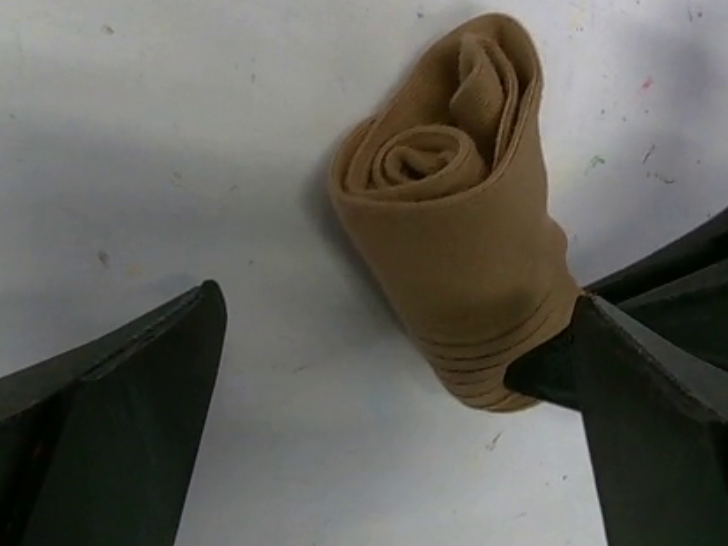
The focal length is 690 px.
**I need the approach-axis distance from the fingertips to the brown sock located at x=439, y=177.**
1.4 inches.

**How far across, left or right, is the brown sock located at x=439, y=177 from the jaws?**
0.4 inches right.

